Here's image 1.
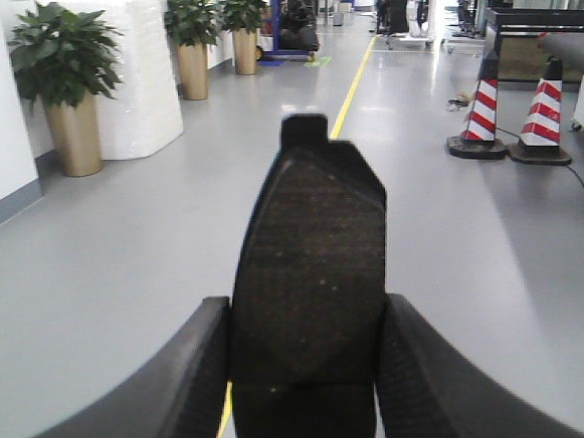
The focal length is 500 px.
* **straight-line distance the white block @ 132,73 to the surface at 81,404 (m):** 2.27
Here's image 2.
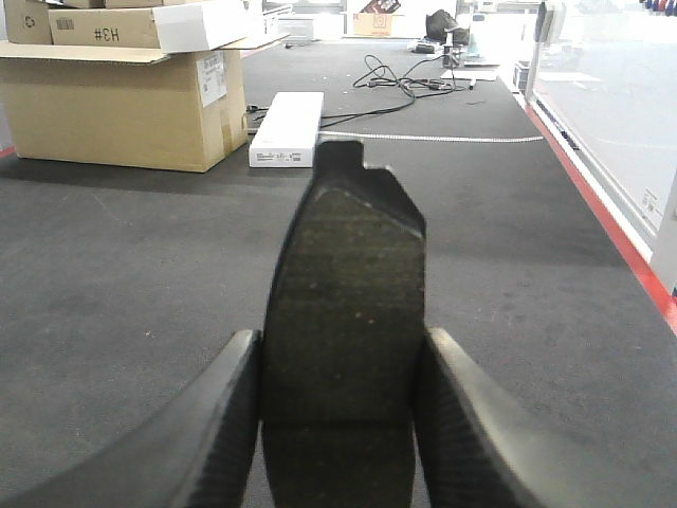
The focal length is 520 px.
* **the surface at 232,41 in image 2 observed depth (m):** 1.05
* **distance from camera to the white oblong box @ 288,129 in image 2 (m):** 1.22
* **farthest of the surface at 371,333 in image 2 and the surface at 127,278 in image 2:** surface at 127,278 in image 2
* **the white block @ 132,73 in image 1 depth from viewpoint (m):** 3.17
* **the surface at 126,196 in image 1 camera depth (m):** 2.80
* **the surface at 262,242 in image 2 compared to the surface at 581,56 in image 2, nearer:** surface at 262,242 in image 2
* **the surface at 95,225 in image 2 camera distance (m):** 0.87
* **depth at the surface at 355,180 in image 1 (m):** 0.12
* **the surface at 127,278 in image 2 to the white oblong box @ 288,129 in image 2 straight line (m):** 0.61
